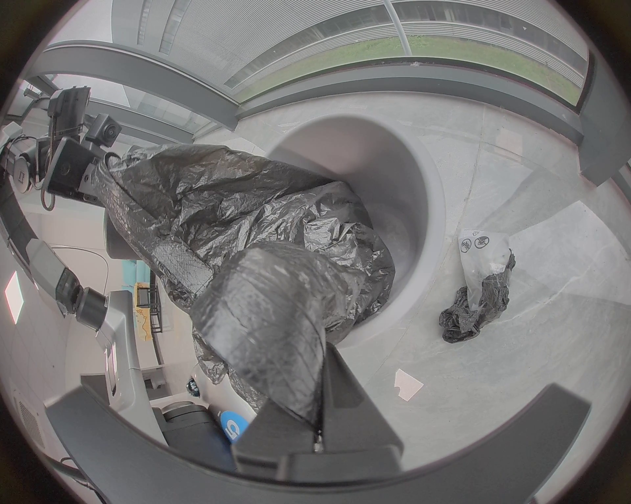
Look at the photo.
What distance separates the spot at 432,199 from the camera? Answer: 9.0cm
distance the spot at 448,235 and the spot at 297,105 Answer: 68.0cm
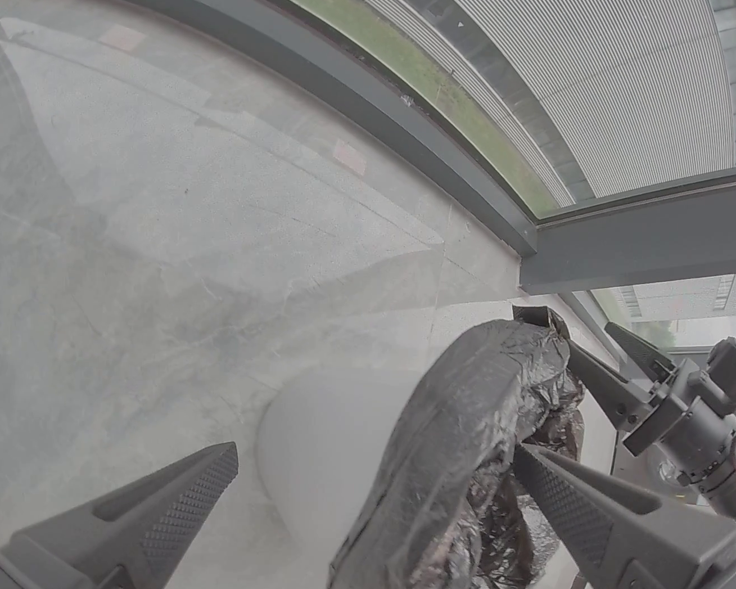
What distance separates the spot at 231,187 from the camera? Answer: 29.7cm
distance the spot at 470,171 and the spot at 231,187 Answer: 39.6cm
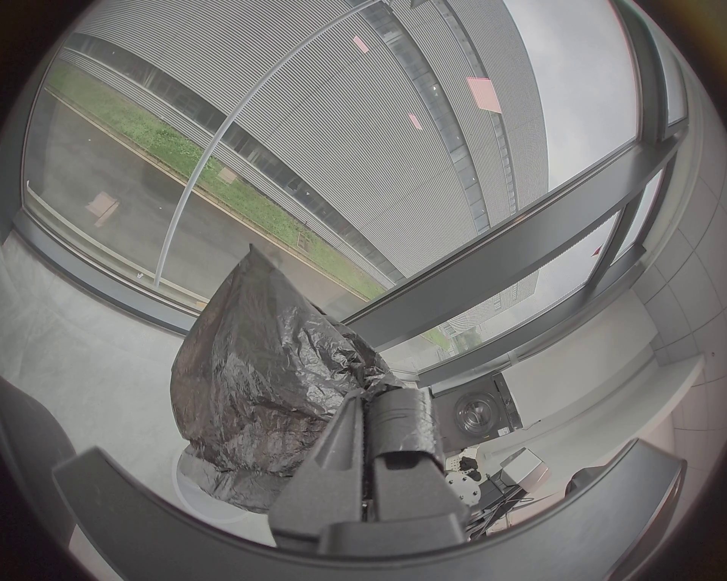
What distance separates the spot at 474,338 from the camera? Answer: 158.8cm
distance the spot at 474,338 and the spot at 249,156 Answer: 188.7cm
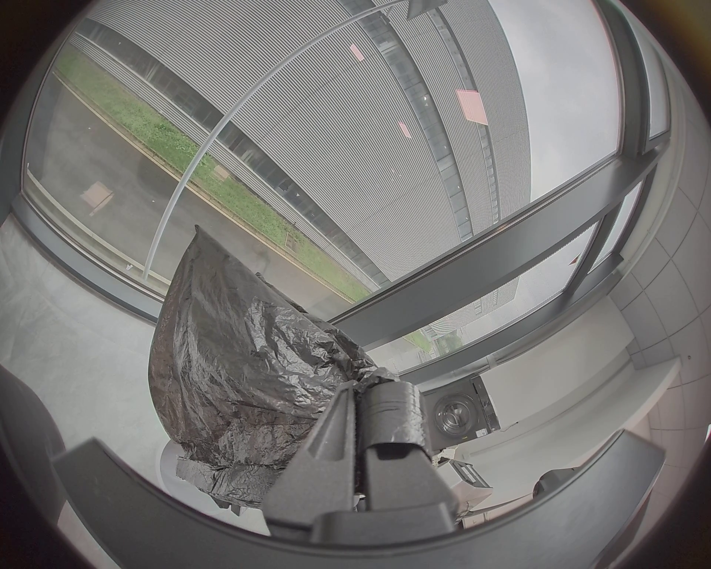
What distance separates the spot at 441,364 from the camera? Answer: 179.3cm
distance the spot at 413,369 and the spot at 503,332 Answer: 100.7cm
